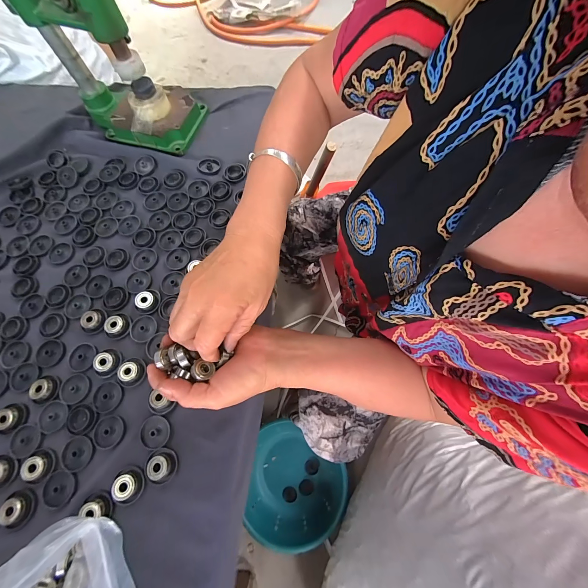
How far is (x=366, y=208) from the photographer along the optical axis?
0.276 metres

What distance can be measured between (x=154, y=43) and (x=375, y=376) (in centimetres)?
192.5

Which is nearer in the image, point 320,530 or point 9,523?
point 9,523

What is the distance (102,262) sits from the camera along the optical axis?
1.233 ft

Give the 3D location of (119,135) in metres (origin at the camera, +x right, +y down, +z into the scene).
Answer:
(-0.290, -0.264, 0.443)

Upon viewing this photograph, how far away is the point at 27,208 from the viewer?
411mm

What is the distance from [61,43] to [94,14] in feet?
0.369

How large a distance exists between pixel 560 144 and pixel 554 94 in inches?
1.01

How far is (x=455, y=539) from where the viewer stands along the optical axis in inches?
15.12

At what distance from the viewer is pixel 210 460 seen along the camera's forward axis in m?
0.289

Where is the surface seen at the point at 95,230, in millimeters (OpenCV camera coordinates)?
(-292, -94, 393)

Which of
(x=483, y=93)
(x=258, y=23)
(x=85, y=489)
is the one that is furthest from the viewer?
(x=258, y=23)

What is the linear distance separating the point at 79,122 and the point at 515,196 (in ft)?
2.104

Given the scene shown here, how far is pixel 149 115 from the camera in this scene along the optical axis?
418 millimetres

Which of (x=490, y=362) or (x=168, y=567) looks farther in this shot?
(x=168, y=567)

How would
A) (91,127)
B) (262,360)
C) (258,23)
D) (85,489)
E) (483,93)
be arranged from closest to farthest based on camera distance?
(483,93) < (262,360) < (85,489) < (91,127) < (258,23)

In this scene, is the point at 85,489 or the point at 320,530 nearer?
the point at 85,489

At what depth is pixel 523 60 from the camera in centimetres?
14.4

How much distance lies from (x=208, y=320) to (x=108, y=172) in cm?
37.6

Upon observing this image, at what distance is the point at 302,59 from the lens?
0.927 feet

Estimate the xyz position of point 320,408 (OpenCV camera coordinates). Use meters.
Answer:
(0.032, 0.141, 0.330)

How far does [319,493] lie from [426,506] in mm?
313

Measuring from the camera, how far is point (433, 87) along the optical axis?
19.4 cm
